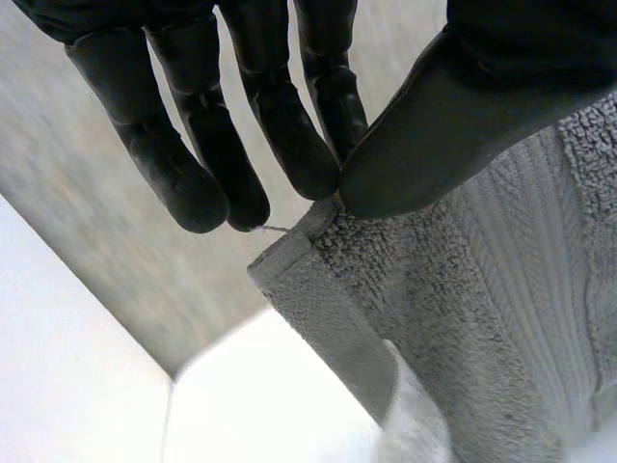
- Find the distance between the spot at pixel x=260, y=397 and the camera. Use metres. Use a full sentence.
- From the lens, the spot at pixel x=260, y=397 is about 0.502 m away.
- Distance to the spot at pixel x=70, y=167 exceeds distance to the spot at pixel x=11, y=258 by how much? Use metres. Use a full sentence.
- The depth of the spot at pixel x=70, y=167 exceeds that of the spot at pixel x=11, y=258 by 0.089 m.
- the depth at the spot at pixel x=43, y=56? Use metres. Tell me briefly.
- The depth of the spot at pixel x=43, y=56 is 0.553 m.
